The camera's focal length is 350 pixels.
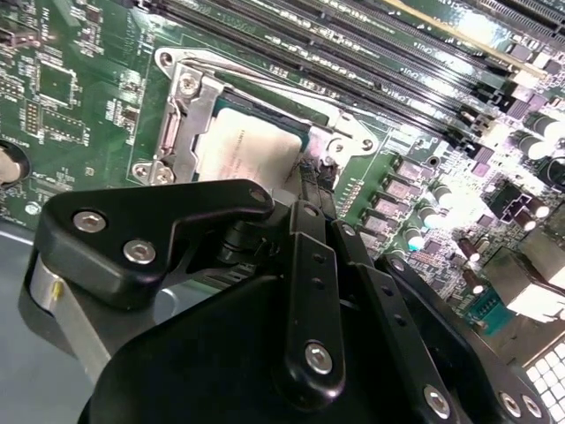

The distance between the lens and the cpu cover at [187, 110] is 153 mm.
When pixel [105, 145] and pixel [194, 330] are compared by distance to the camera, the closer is pixel [194, 330].
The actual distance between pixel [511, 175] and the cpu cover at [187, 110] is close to 150 mm.
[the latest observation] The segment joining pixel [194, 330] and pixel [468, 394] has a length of 67 mm.
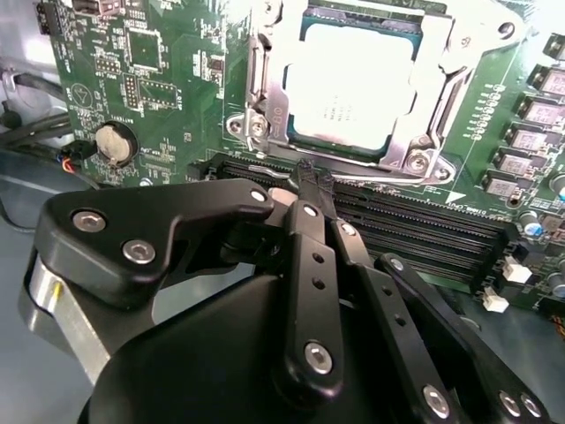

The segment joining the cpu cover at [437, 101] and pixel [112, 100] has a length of 150 mm.
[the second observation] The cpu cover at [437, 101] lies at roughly 129 mm from the camera.
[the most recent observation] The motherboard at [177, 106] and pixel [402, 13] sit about 104 mm from each other.
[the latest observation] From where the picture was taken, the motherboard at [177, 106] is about 166 mm away.
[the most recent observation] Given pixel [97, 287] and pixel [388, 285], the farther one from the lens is pixel [388, 285].
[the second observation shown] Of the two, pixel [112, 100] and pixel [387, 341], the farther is pixel [112, 100].
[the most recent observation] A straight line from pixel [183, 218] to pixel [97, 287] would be 25 mm long.
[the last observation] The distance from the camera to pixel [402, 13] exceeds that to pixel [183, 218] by 32 mm.
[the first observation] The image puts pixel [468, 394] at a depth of 83 mm.
